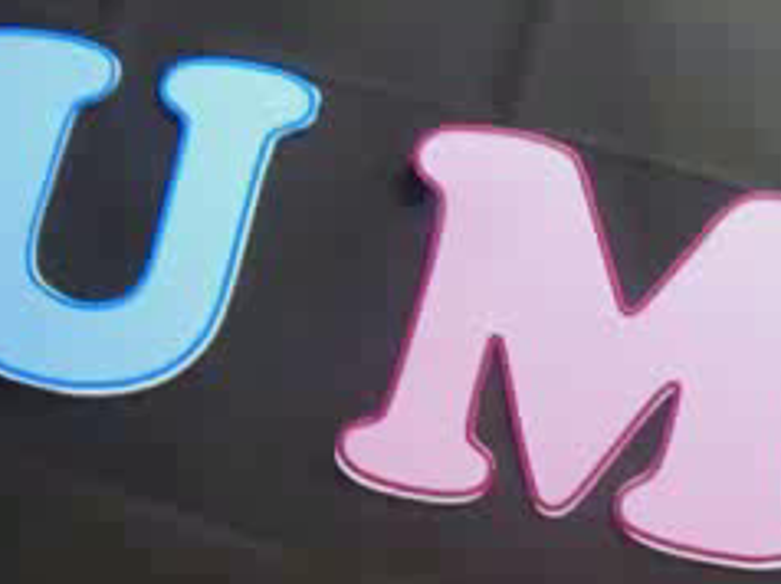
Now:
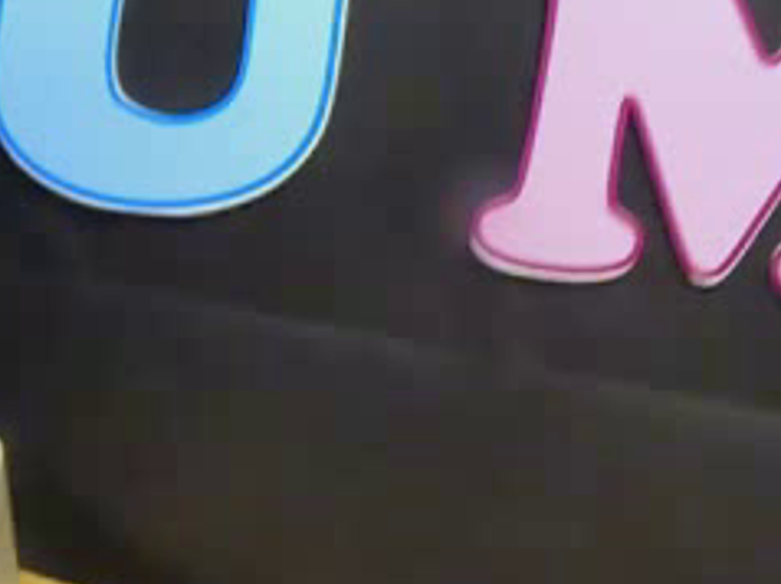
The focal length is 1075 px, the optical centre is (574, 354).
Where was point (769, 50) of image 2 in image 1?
[629, 302]
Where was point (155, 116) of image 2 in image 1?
[65, 299]
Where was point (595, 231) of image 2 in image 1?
[451, 458]
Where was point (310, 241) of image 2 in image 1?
[188, 436]
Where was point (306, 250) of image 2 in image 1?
[184, 445]
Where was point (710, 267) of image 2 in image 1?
[556, 500]
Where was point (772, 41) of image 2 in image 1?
[633, 292]
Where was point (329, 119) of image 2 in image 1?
[221, 325]
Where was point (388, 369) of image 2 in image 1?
[242, 559]
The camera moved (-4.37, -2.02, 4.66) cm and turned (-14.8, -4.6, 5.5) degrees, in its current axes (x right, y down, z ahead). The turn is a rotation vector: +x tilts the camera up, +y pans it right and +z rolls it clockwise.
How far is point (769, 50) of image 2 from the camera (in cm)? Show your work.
Match in image 1: (629, 302)
Lens distortion: too large to triangulate
Depth by eye ≈ 69.2 cm
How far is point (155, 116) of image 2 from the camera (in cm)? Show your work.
Match in image 1: (65, 299)
Lens distortion: too large to triangulate
Depth by eye ≈ 72.1 cm
